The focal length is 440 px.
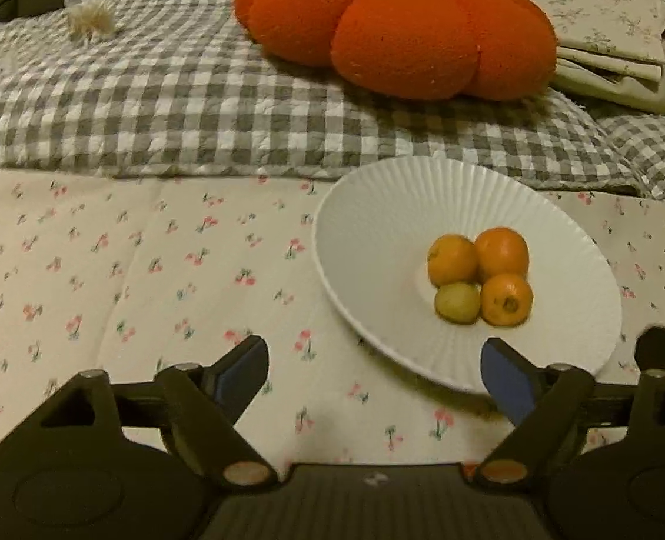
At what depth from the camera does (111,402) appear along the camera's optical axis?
0.264 feet

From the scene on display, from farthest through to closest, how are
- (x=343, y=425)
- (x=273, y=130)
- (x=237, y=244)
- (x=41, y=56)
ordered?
(x=41, y=56) → (x=273, y=130) → (x=237, y=244) → (x=343, y=425)

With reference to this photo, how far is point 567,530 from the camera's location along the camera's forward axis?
0.146ft

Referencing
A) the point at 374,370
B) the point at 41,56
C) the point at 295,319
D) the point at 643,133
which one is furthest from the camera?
the point at 643,133

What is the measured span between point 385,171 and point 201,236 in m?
0.149

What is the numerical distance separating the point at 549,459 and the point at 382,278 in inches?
8.52

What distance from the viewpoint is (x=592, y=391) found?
8.3 centimetres

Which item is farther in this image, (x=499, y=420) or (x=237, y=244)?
(x=237, y=244)

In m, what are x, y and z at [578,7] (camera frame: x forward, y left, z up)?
(0.515, -0.378, 0.410)

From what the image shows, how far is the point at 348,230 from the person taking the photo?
28.4 centimetres

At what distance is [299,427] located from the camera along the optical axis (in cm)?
22.6

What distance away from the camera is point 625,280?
1.053 feet

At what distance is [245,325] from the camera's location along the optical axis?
0.271m

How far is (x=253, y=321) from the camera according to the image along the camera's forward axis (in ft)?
0.896

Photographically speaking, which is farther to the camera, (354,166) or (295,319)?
(354,166)

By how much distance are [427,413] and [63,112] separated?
400 mm

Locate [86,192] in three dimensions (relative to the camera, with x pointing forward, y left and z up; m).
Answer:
(0.344, 0.221, 0.065)

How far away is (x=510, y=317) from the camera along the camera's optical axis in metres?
0.260

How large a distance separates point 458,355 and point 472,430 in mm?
45

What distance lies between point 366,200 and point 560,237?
0.155 meters

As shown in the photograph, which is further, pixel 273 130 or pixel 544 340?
pixel 273 130

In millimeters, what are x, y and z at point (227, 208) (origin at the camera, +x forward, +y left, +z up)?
(349, 86, 49)

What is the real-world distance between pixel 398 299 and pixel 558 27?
525mm
